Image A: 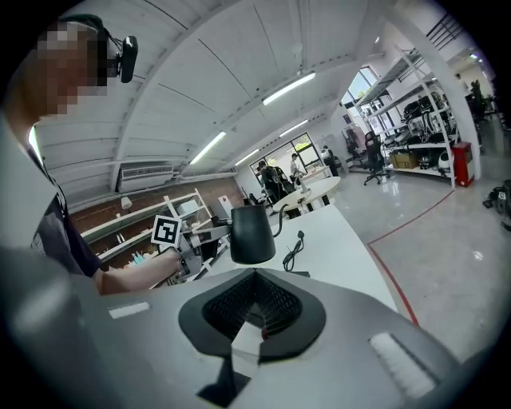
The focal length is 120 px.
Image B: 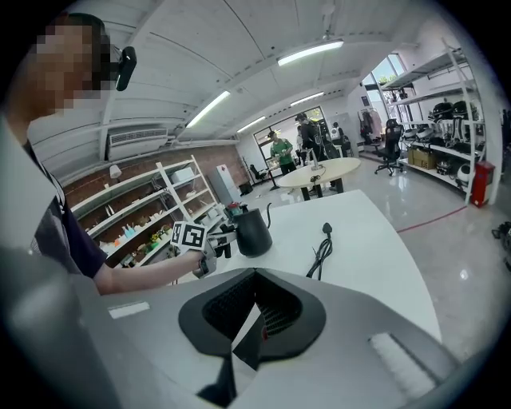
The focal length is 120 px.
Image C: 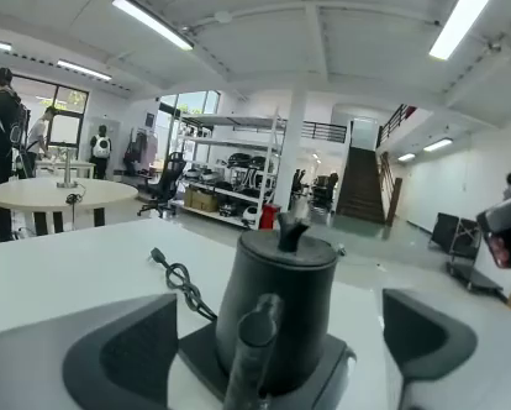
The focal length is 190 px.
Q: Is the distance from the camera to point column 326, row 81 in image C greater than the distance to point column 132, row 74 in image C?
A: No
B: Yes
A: A: No
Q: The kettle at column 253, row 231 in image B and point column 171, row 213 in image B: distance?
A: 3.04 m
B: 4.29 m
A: A: 3.04 m
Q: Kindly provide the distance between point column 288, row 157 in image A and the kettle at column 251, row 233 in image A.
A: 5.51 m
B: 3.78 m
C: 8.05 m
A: A: 5.51 m
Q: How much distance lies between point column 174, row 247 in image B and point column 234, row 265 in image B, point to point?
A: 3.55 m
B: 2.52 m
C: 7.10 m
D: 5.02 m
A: B: 2.52 m
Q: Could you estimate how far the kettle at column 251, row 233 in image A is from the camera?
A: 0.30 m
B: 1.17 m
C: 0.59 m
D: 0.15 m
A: A: 0.30 m
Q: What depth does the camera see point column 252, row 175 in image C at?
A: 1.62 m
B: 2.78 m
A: B: 2.78 m
